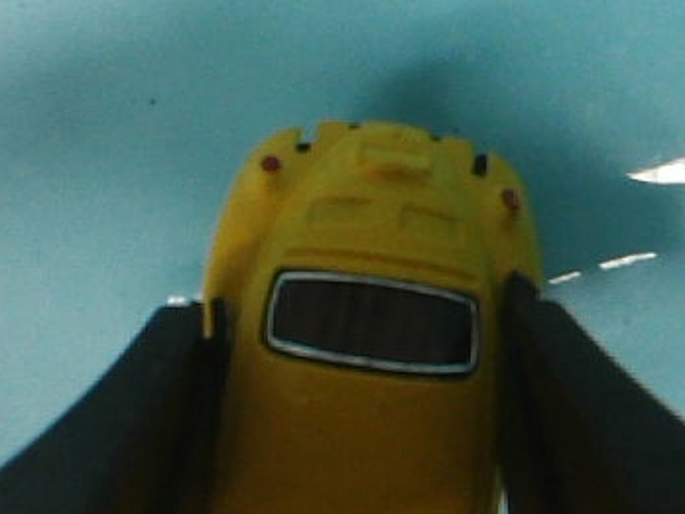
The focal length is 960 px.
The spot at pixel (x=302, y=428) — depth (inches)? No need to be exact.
roughly 4 inches
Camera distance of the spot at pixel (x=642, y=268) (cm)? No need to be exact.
roughly 17 centimetres
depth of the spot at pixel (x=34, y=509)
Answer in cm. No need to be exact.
roughly 8 centimetres
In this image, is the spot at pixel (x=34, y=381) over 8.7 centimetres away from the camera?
yes
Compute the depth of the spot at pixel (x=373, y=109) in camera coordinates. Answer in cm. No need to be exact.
roughly 17 centimetres
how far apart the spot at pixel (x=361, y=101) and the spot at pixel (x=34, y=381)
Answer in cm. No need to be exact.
roughly 8 centimetres
